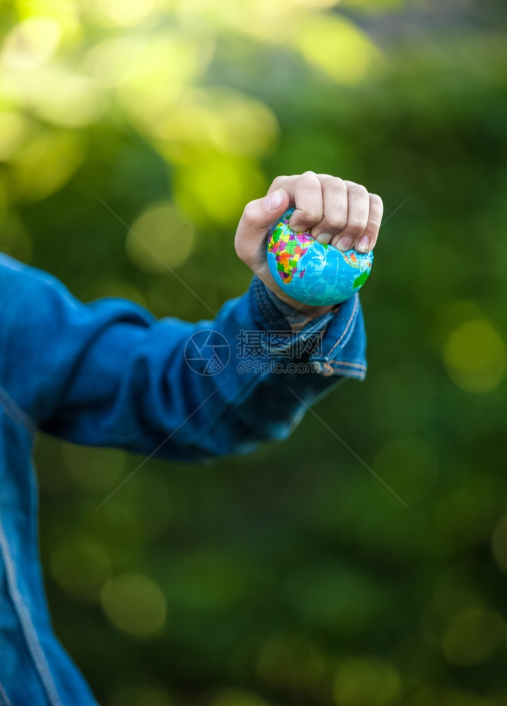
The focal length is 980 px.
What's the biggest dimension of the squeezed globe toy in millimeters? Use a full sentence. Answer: The longest measurement of the squeezed globe toy is around 66mm.
